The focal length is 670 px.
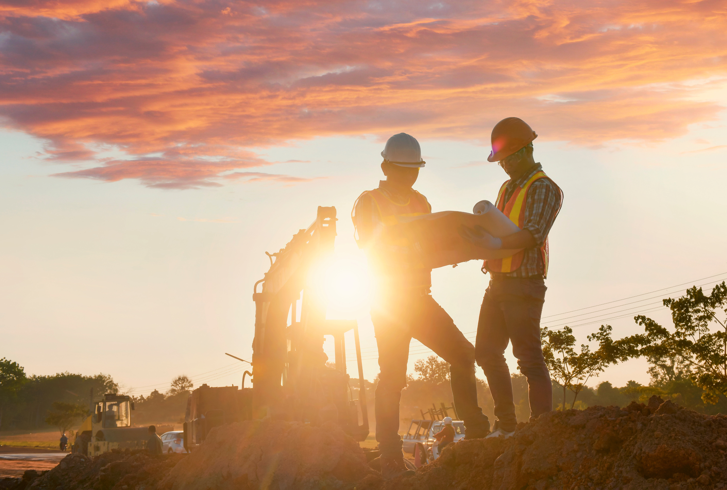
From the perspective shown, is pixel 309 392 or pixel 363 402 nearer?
pixel 309 392

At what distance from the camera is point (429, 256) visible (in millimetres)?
4758

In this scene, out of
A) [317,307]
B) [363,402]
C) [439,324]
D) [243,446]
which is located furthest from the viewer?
[363,402]

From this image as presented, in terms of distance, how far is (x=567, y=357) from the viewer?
32156 mm

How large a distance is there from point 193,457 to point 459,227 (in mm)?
3663

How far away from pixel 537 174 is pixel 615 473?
2.26m

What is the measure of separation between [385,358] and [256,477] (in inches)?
59.4

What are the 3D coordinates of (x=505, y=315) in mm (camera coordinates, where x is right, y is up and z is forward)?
(989, -487, 4633)

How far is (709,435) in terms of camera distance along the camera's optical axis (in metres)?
3.15

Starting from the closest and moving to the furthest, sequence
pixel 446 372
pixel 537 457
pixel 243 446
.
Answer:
pixel 537 457 < pixel 243 446 < pixel 446 372

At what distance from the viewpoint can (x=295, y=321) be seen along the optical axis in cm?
1151

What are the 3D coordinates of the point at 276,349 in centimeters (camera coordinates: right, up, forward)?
(-151, -181, 1159)

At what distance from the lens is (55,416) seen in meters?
72.4

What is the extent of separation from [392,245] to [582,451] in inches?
75.3

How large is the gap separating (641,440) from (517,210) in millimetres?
2001

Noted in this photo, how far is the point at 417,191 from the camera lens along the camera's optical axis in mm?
5270

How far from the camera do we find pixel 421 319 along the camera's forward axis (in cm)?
489

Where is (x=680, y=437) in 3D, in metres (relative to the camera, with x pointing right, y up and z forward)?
(1.46, -0.89, 3.08)

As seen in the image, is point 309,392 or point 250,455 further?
point 309,392

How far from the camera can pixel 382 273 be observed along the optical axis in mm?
4883

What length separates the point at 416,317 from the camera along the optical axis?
16.1 feet

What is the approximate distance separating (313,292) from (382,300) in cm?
575

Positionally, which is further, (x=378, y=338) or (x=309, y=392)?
(x=309, y=392)
